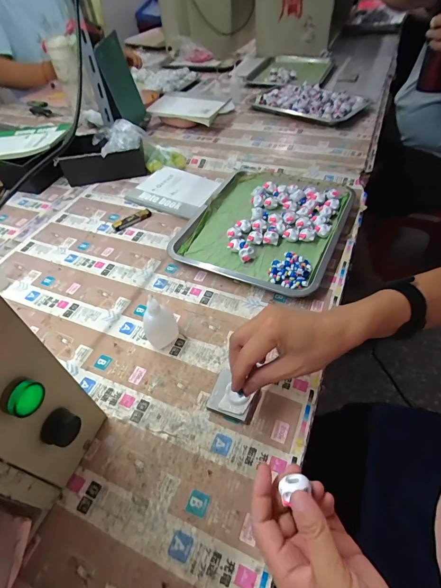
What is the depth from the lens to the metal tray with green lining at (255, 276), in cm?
58.5
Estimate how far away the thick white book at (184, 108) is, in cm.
82.5
